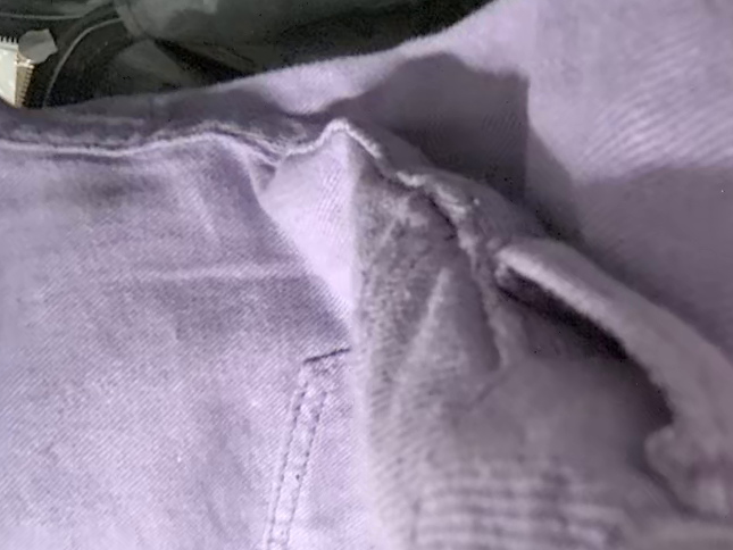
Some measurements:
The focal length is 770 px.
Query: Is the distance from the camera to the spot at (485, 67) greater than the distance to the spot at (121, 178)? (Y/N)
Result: N
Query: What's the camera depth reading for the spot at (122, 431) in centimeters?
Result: 23.5
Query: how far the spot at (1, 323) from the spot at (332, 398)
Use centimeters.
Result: 10.3
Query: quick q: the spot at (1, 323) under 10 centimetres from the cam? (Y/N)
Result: N
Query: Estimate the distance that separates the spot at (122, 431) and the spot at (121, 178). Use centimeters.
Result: 6.6
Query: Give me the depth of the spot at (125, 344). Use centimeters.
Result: 23.2
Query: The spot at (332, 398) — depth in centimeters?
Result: 20.5
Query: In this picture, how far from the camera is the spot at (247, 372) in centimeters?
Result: 21.7
